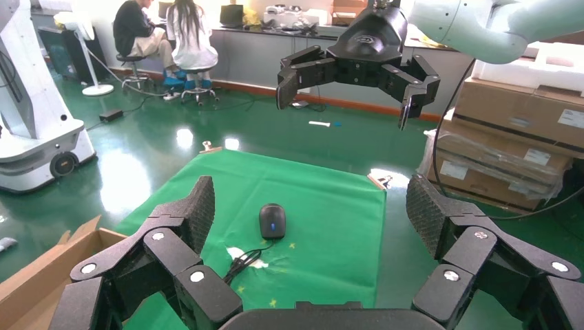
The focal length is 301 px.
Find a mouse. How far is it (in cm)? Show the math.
Location: (271, 221)
Edges: (272, 203), (272, 239)
Size in the image = 239 - 203 = 36 px
Actual size ≈ 8.1 cm
Depth = focal length × actual size / size in the image = 301 × 8.1 / 36 = 67.7 cm
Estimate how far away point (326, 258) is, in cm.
64.2
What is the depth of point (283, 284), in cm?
58.4
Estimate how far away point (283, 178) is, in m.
0.87
